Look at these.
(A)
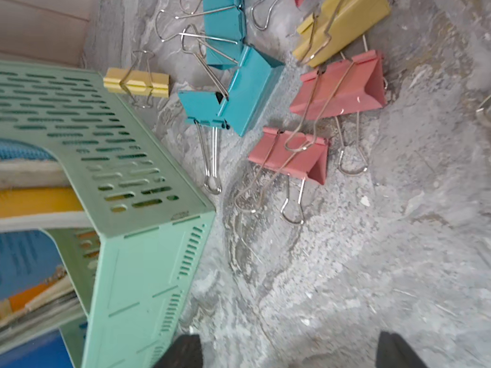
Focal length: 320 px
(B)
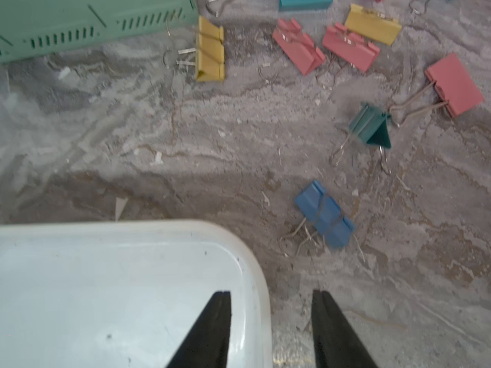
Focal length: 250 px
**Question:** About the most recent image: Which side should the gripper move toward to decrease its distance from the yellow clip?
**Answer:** Right

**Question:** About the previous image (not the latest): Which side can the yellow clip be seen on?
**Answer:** Right

